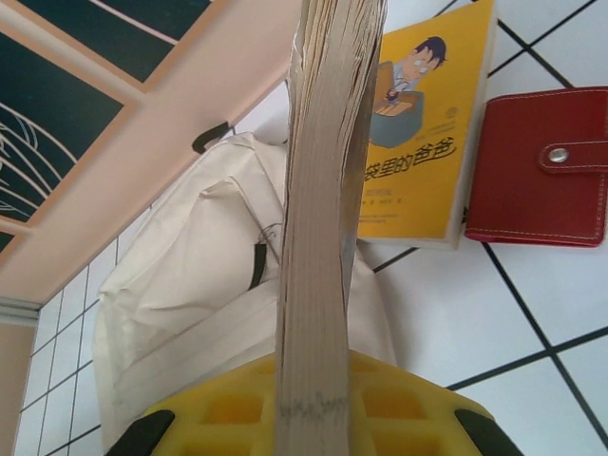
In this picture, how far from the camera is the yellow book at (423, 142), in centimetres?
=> Its depth is about 29.5 centimetres.
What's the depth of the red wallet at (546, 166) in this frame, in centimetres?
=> Its depth is about 23.2 centimetres.
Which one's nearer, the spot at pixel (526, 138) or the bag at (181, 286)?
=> That would be the spot at pixel (526, 138).
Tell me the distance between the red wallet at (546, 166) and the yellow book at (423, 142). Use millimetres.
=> roughly 90 millimetres
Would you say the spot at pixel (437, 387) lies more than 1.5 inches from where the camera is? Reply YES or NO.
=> YES
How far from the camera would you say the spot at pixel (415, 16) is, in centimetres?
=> The spot at pixel (415, 16) sits about 37.2 centimetres away.
